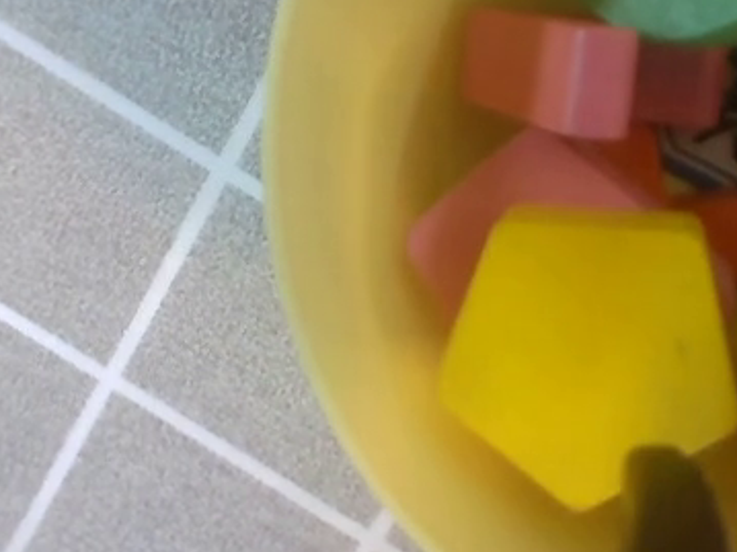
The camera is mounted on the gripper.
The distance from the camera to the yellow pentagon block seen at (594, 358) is 13.6 centimeters.
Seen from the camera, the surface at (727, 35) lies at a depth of 13.8 centimeters.
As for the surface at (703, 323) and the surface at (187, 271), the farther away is the surface at (187, 271).
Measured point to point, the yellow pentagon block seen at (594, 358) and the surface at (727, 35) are 3.9 centimeters apart.
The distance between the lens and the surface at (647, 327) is 13.4 centimeters.
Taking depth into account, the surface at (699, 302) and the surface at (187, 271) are 8.4 centimeters apart.
